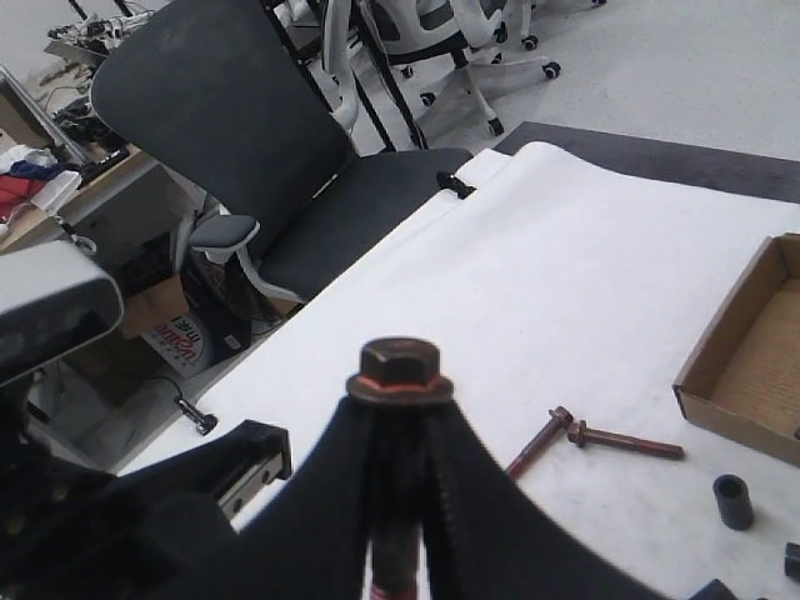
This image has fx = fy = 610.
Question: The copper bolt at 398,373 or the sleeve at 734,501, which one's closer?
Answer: the copper bolt

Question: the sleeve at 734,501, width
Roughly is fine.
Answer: 2cm

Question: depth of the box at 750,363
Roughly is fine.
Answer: 43cm

